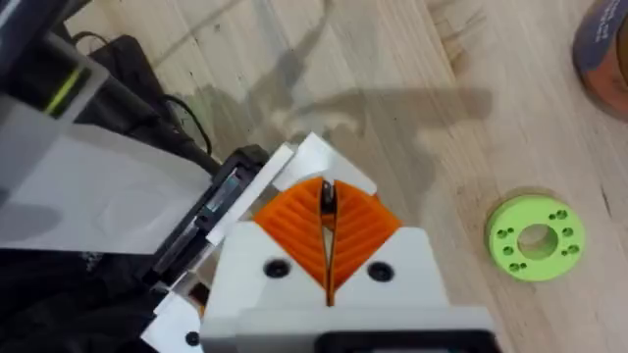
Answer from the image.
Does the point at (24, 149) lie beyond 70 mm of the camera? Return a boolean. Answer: True
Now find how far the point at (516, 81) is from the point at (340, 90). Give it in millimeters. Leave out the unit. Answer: 158
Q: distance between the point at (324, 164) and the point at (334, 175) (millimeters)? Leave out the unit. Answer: 8
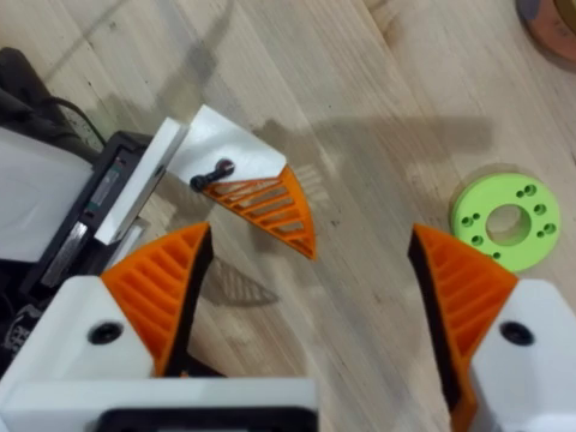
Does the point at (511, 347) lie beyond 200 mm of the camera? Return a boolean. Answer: False
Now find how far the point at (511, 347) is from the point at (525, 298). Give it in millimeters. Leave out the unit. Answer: 21
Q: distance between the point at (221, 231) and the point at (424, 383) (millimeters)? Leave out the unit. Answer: 232
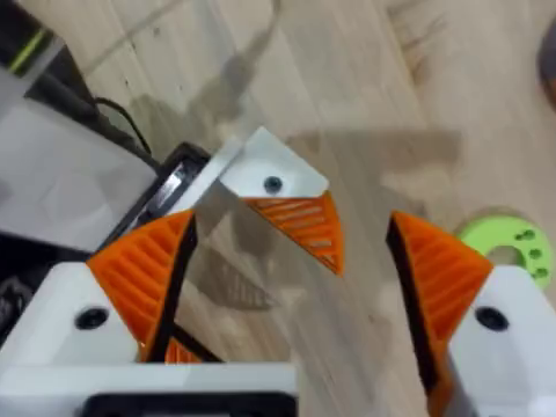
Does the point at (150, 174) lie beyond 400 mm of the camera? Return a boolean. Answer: False
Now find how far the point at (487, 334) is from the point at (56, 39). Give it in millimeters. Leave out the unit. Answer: 147
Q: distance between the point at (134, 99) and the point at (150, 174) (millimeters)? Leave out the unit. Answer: 208
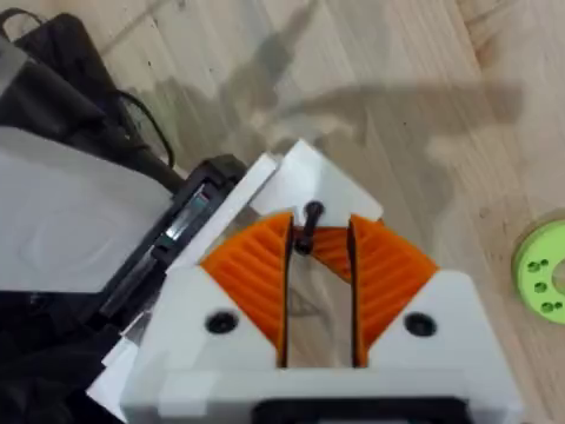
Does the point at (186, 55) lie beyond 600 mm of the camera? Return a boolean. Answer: False
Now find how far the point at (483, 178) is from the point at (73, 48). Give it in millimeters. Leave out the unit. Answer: 330
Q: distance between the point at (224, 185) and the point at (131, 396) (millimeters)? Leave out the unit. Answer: 98
